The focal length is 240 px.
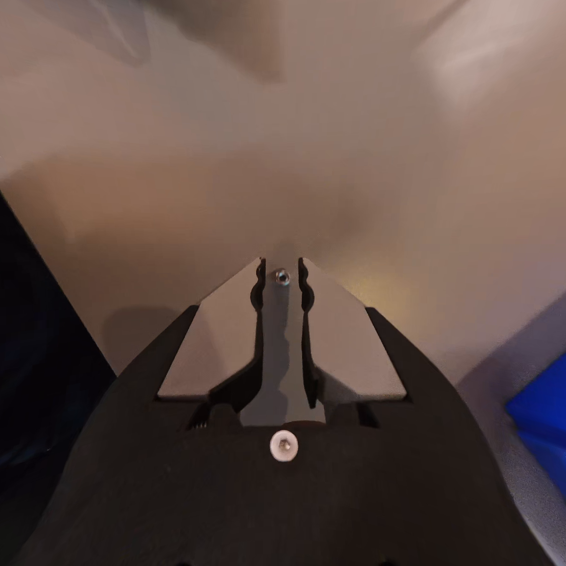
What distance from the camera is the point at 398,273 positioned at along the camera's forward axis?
0.182 m

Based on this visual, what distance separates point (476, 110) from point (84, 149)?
0.323 meters

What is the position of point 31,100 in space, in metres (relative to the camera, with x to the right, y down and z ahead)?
(-0.198, -0.143, 0.187)

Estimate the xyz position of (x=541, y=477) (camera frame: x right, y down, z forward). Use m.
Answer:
(0.182, 0.137, 0.167)

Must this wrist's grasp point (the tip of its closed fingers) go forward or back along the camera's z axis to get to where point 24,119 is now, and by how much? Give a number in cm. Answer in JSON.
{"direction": "forward", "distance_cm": 3.2}

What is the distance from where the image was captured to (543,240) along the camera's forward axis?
19.1 cm

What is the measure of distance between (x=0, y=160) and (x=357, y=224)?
275 mm

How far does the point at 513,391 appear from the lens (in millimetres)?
174

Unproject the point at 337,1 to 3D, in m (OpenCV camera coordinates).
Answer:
(0.048, -0.253, 0.213)

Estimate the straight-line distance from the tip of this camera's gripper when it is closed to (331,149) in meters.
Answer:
0.110

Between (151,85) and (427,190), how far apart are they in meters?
0.240

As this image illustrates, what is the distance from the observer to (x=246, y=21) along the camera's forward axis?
20.6 centimetres

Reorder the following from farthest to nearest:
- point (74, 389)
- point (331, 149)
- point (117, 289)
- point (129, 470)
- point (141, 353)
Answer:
1. point (74, 389)
2. point (331, 149)
3. point (117, 289)
4. point (141, 353)
5. point (129, 470)

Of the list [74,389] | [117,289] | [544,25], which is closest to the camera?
[117,289]

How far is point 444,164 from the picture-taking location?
0.196 meters

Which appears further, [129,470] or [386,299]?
[386,299]

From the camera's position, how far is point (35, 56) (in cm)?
19.2

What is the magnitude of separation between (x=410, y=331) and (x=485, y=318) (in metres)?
0.060

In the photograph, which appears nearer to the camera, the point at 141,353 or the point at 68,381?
the point at 141,353

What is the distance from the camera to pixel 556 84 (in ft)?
0.693

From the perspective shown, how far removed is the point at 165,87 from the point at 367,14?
0.190 metres

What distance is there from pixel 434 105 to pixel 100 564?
0.301 m

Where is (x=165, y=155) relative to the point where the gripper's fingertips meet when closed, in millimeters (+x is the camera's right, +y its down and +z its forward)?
(-92, -85, 34)

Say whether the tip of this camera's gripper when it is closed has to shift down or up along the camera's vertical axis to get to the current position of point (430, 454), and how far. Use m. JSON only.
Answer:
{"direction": "down", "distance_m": 0.052}

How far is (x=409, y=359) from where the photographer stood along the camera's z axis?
7.4 centimetres

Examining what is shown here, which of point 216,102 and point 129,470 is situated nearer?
point 129,470

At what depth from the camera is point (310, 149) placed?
19.3cm
